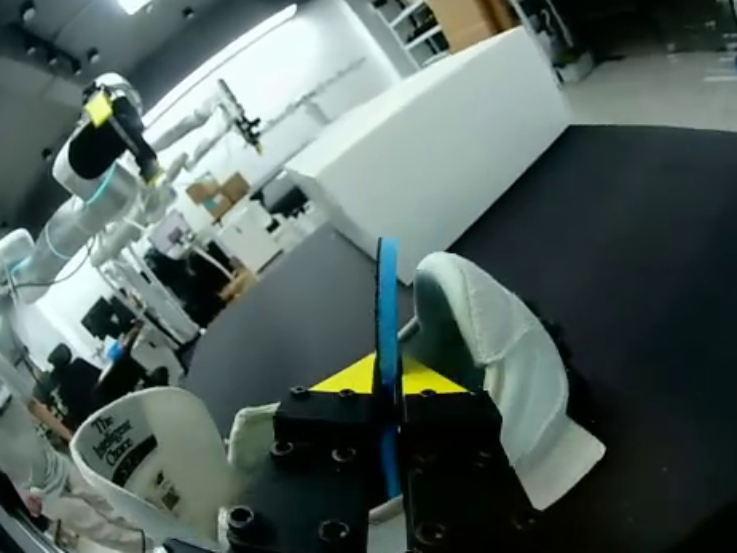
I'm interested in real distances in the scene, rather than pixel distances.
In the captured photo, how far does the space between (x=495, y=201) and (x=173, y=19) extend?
4919mm

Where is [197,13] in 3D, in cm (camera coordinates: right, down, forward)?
(-248.1, -349.6, 314.5)

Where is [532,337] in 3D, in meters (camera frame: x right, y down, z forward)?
(0.053, 0.021, 0.102)

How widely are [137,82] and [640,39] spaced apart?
249.88 inches

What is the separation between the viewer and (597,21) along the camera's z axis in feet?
7.067

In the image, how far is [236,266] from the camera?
4212mm

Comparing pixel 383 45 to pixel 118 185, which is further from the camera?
pixel 383 45

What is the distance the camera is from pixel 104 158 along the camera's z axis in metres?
0.319

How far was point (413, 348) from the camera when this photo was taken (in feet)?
0.462

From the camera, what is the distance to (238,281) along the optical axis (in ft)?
9.771

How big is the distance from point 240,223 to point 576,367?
12.332ft

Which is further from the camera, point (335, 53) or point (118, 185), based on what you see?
point (335, 53)

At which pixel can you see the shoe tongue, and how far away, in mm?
(141, 456), 90 mm

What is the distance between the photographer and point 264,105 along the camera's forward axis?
400.2 cm

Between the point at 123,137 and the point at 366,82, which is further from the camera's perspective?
the point at 366,82

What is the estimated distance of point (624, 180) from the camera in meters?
0.226

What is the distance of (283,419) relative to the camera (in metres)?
0.079

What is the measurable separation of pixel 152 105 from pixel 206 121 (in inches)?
141.89
